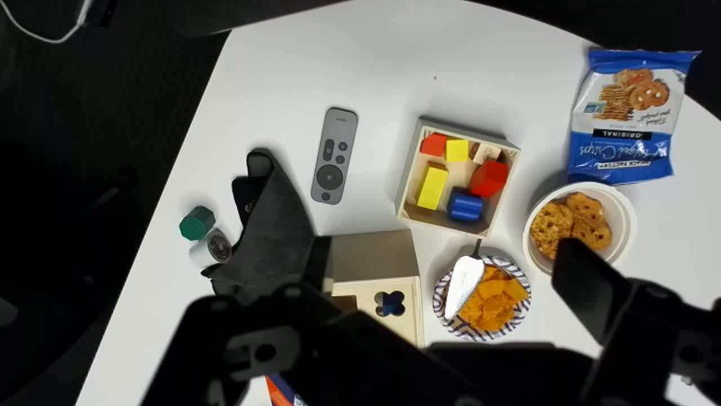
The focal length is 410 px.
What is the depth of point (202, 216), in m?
0.622
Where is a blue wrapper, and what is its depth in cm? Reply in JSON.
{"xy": [625, 127], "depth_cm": 57.0}
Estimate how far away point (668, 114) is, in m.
0.562
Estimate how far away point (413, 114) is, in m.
0.581
